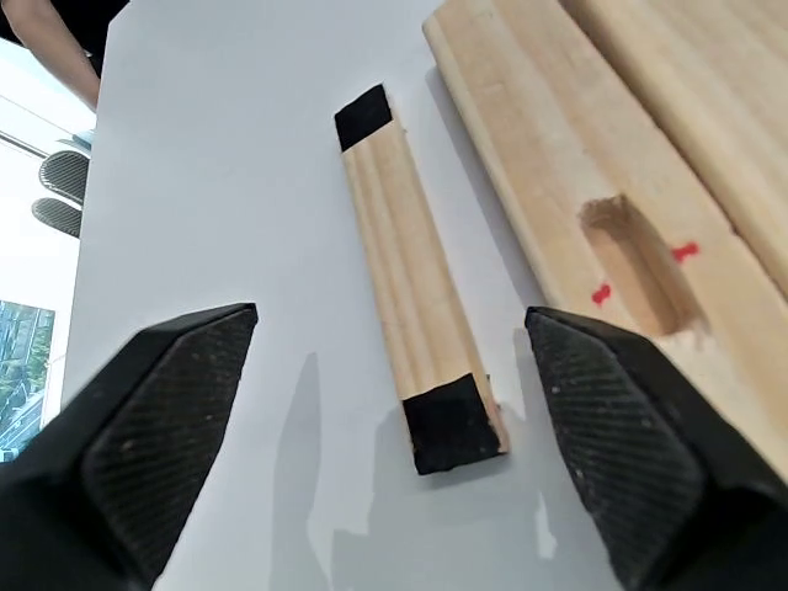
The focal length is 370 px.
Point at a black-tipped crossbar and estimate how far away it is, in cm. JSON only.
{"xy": [411, 320], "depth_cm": 12.5}
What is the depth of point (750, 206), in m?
0.09
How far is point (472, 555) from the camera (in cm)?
10.5
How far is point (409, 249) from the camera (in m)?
0.13
